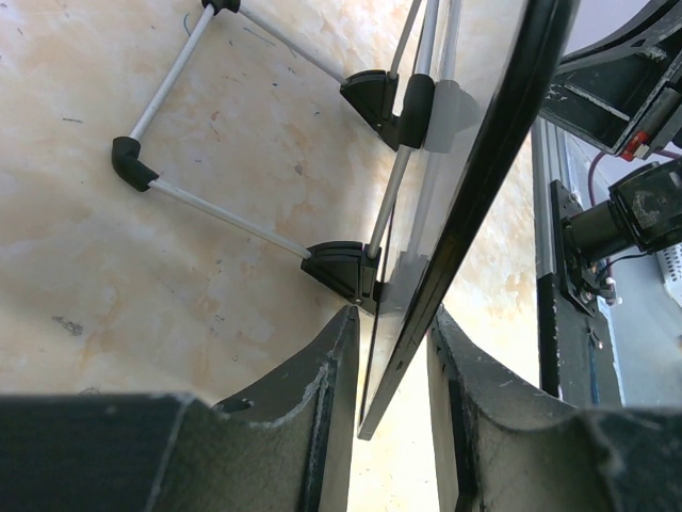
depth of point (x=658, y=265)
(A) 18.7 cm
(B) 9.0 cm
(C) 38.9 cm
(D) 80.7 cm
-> (D) 80.7 cm
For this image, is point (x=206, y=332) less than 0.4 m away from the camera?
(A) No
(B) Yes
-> (B) Yes
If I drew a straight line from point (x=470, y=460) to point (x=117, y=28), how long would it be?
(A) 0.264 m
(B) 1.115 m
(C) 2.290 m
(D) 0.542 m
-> (A) 0.264 m
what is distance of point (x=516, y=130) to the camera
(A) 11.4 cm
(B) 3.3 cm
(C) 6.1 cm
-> (C) 6.1 cm
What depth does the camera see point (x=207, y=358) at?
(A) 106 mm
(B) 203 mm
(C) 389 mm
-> (B) 203 mm
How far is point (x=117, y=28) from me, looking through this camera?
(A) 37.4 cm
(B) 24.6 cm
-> (B) 24.6 cm
